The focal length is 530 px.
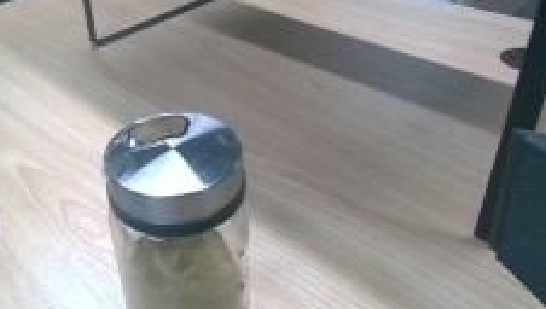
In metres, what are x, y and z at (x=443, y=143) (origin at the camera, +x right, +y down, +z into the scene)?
(0.145, -0.011, 0.485)

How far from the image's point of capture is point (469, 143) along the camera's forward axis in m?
0.485

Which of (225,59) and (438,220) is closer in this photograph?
(438,220)

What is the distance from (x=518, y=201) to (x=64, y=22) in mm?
740

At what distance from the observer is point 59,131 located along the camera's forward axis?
1.633 ft

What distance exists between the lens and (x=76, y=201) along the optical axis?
0.417 meters

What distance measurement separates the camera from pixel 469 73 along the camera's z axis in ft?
1.930

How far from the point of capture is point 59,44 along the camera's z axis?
65.7cm

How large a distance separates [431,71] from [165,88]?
288 mm

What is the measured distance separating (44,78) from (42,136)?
0.126m

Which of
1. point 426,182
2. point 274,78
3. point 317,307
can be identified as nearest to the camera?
point 317,307

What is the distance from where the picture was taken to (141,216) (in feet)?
0.769

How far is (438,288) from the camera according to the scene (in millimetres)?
358

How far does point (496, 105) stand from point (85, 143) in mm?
395

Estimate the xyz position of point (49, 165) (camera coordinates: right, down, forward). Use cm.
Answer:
(-20.3, 1.1, 45.6)

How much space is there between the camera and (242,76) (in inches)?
23.11

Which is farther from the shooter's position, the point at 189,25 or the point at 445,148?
the point at 189,25
